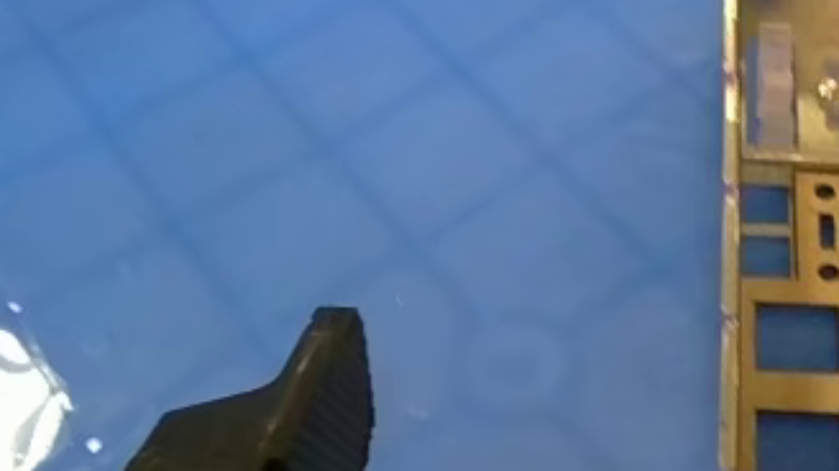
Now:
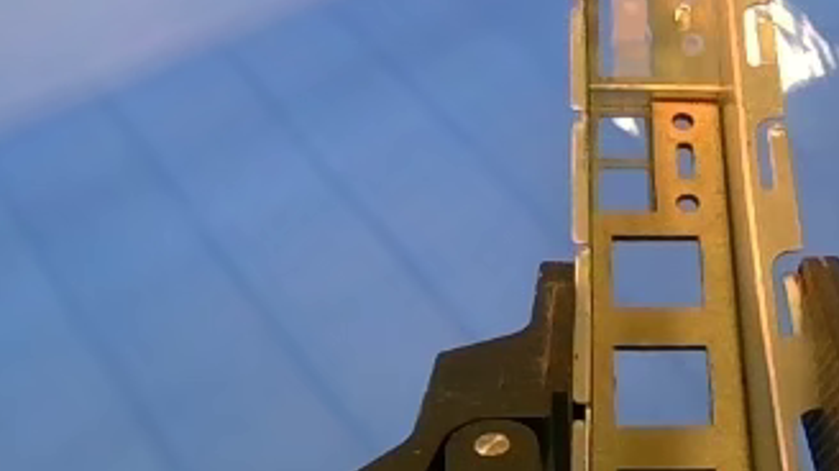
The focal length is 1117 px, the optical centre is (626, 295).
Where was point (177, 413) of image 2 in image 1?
[206, 226]
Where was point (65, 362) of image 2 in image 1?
[87, 179]
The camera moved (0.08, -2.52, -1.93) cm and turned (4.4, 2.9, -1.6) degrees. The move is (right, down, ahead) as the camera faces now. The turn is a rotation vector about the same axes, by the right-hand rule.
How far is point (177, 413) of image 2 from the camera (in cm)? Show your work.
Same point in image 1: (206, 226)
Lens distortion: small
Corrected for the turn = (206, 226) rotated by (-4.4, -2.9, 1.6) degrees = (142, 299)
Parallax in y = 299 - 413 = -114 px
Pixels from centre = 299 - 295 = 4 px
Depth = (focal length * move down - pixels from centre * move ahead) / parallax = (1117 * (-2.52) - 4 * (-1.93)) / (-114) = (-2814.84 - (-7.72)) / (-114) = -2807.12 / (-114) = 24.6 cm
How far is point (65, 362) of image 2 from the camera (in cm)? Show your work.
Same point in image 1: (87, 179)
Lens distortion: small
Corrected for the turn = (87, 179) rotated by (-4.4, -2.9, 1.6) degrees = (21, 247)
Parallax in y = 247 - 362 = -115 px
Pixels from centre = 247 - 295 = -48 px
Depth = (focal length * move down - pixels from centre * move ahead) / parallax = (1117 * (-2.52) - (-48) * (-1.93)) / (-115) = (-2814.84 - 92.64) / (-115) = -2907.48 / (-115) = 25.3 cm
